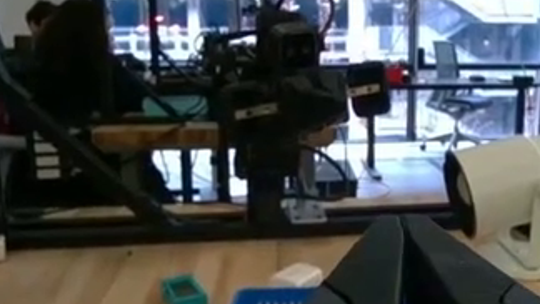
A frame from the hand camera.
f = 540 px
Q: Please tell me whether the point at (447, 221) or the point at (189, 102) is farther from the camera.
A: point at (189, 102)
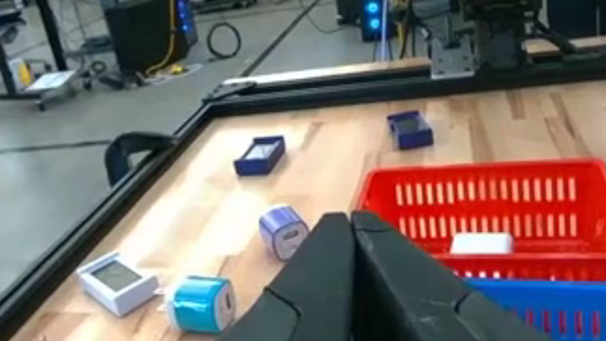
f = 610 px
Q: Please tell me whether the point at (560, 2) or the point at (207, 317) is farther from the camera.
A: point at (560, 2)
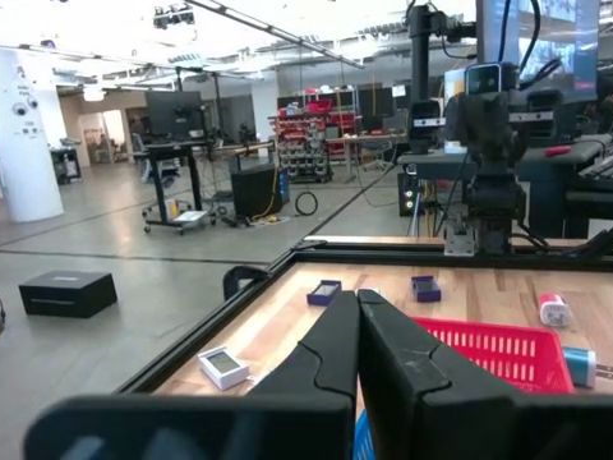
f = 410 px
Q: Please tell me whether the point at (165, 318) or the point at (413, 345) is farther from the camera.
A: point at (165, 318)
